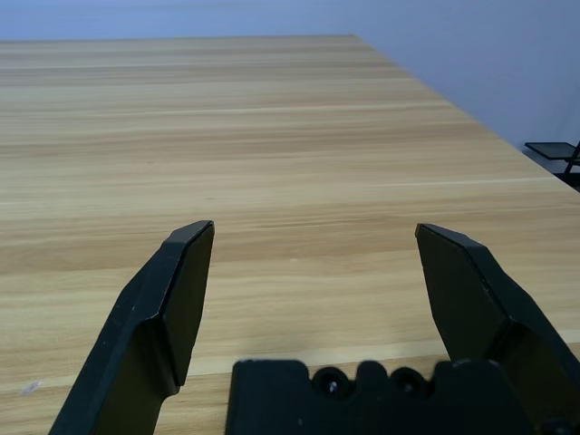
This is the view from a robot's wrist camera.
What is the distance between the camera and the point at (259, 292)?
Answer: 8.7 inches
What is the distance between the camera and the point at (310, 152)?
Answer: 14.1 inches
What is the distance between the camera and the point at (169, 166)?
Answer: 13.0 inches
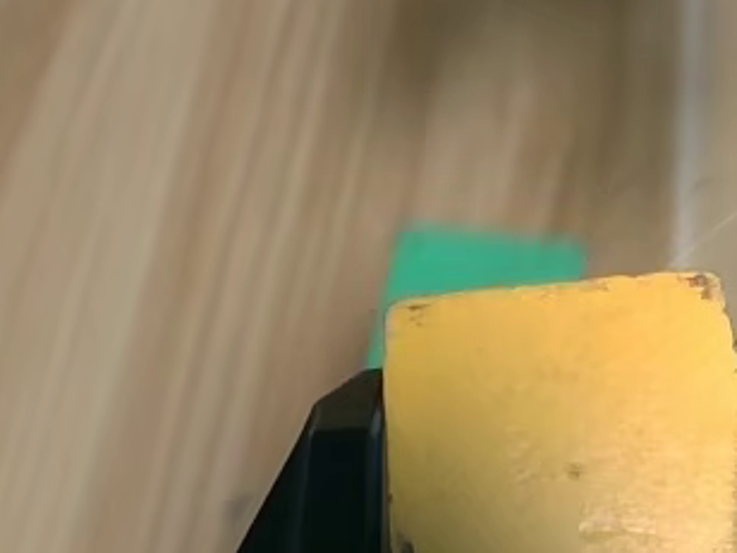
What is the distance between the camera and the point at (61, 235)?
Answer: 12.5 inches
What is the distance between the camera and the point at (570, 128)?
Answer: 12.4 inches
What is the distance between the camera and the point at (77, 118)?
Answer: 13.3 inches
